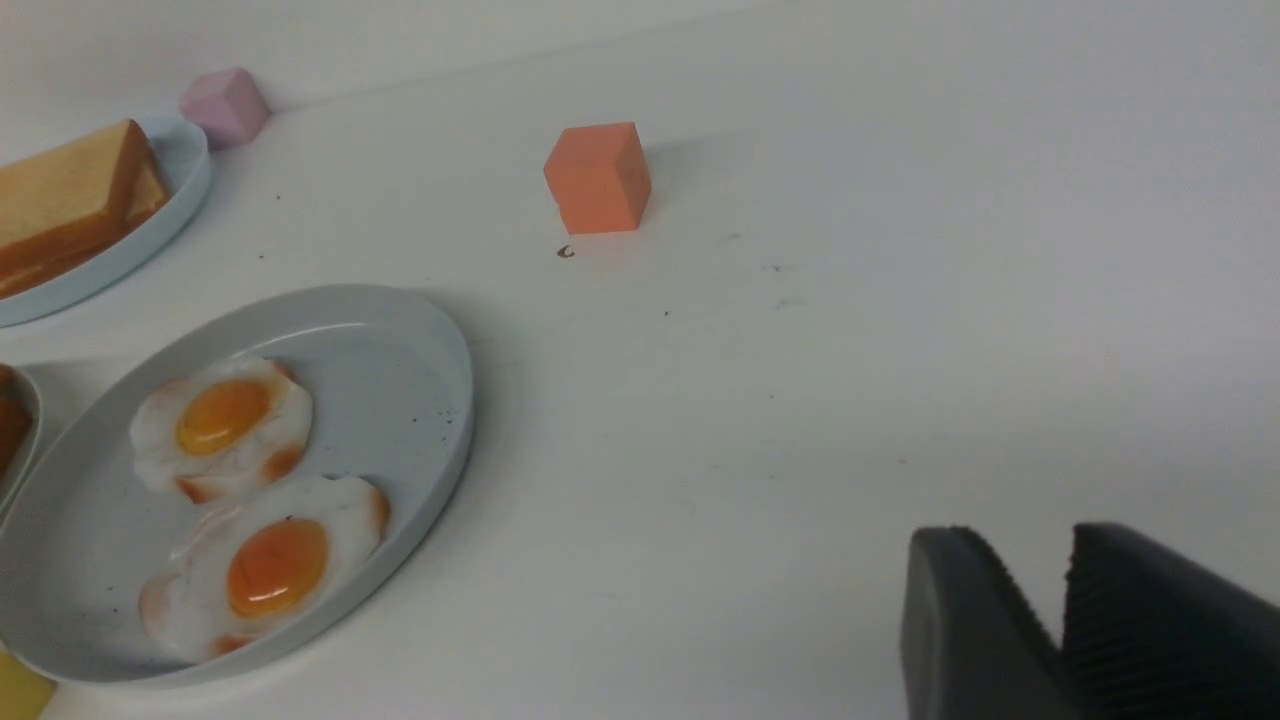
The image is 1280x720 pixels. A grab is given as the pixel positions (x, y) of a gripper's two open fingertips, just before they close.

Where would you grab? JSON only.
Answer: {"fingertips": [[530, 240], [669, 150]]}

